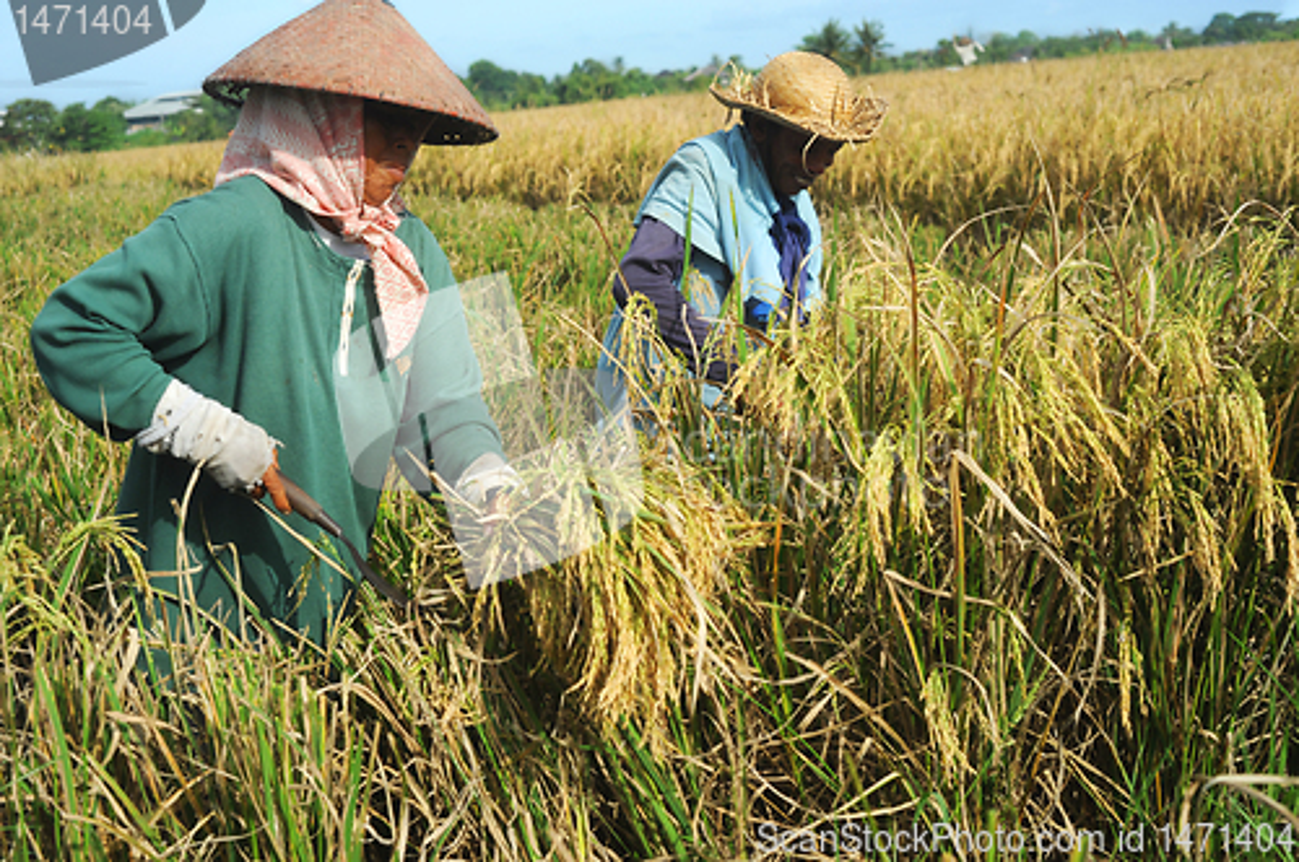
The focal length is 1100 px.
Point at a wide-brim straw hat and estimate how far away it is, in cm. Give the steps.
Pixel: (804, 97)
Edges: (718, 76), (882, 115)
Apparent size = sqrt((882 - 718)^2 + (115 - 76)^2) = 169 px
True size: about 34.5 cm
Depth = focal length * true size / apparent size = 1100 * 34.5 / 169 = 224.6 cm
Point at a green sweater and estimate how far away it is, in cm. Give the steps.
Pixel: (266, 369)
Edges: (120, 250), (375, 499)
Apparent size = sqrt((375 - 120)^2 + (499 - 250)^2) = 356 px
True size: about 50.3 cm
Depth = focal length * true size / apparent size = 1100 * 50.3 / 356 = 155.4 cm
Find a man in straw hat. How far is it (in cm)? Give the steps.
Pixel: (736, 219)
Edges: (617, 406), (830, 61)
Apparent size = sqrt((830 - 617)^2 + (406 - 61)^2) = 405 px
True size: about 83.1 cm
Depth = focal length * true size / apparent size = 1100 * 83.1 / 405 = 225.7 cm
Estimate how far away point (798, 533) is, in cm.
151.7
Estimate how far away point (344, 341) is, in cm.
162.7
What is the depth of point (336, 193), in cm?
156.8
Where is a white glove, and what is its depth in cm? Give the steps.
Pixel: (209, 437)
Edges: (154, 408), (268, 468)
Apparent size = sqrt((268 - 154)^2 + (468 - 408)^2) = 129 px
True size: about 16.9 cm
Depth = focal length * true size / apparent size = 1100 * 16.9 / 129 = 144.1 cm
